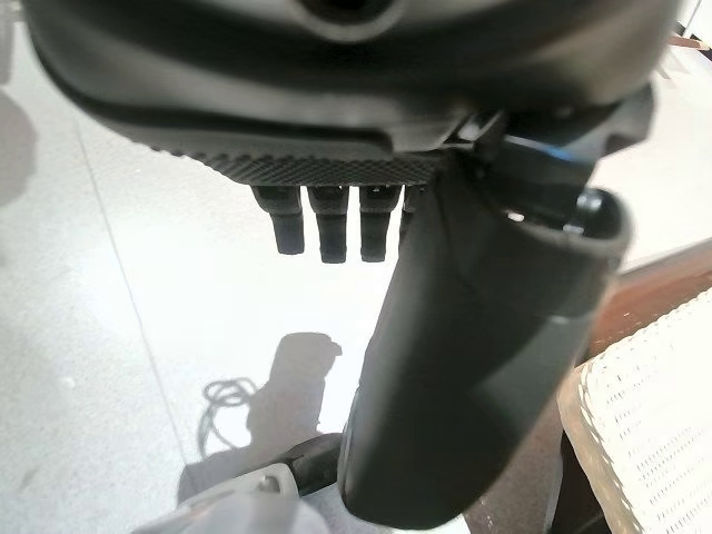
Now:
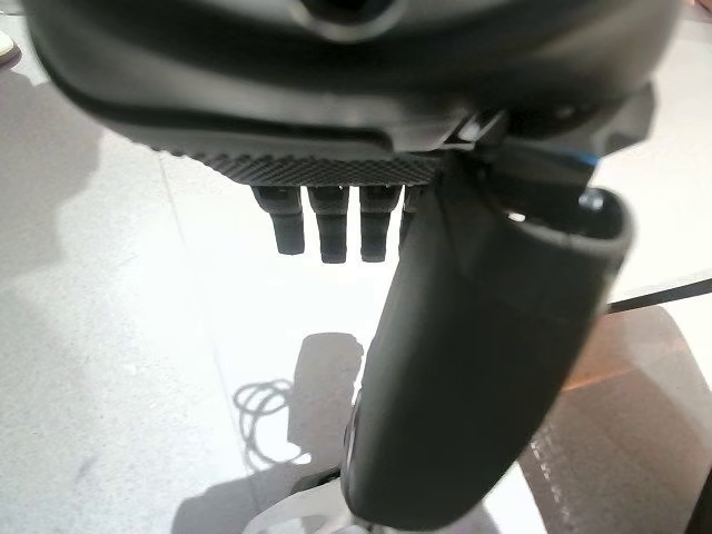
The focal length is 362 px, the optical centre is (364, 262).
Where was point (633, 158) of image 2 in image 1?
hidden
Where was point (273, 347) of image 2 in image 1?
[212, 353]
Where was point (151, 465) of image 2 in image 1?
[94, 471]
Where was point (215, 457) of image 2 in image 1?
[157, 459]
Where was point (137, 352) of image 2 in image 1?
[74, 365]
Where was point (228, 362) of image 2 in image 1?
[168, 369]
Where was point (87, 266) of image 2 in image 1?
[17, 282]
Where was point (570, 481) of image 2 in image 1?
hidden
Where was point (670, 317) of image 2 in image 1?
hidden
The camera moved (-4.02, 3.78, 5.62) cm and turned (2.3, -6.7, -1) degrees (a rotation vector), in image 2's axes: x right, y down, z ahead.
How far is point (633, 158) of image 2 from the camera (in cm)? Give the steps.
Match in image 1: hidden, so can't triangulate
Depth ≈ 76.4 cm
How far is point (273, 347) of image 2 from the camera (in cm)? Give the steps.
Match in image 1: (212, 353)
Lens distortion: small
With the camera's turn undone = (212, 353) rotated by (-2.3, 6.7, 1) degrees = (257, 362)
Parallax in x = 257 - 273 = -16 px
Pixels from centre = 257 - 364 = -107 px
Depth = (focal length * move right - pixels from centre * move ahead) / parallax = (362 * (-4.02) - (-107) * 5.62) / (-16) = (-1455.24 - (-601.34)) / (-16) = -853.9 / (-16) = 53.4 cm
